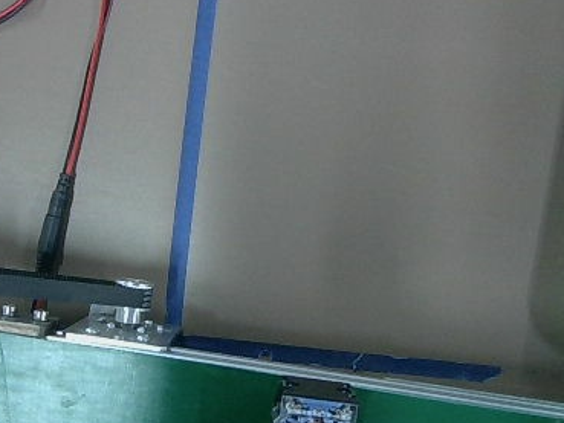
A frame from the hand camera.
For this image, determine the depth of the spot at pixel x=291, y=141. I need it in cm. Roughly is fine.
40 cm.
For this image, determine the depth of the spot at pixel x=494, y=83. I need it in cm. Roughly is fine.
40 cm.
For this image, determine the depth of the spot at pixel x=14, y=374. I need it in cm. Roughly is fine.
32 cm.
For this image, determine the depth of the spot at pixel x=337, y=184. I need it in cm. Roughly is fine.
40 cm.
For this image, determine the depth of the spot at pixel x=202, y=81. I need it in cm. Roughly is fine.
39 cm.
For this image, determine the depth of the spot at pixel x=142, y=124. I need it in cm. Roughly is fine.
39 cm.
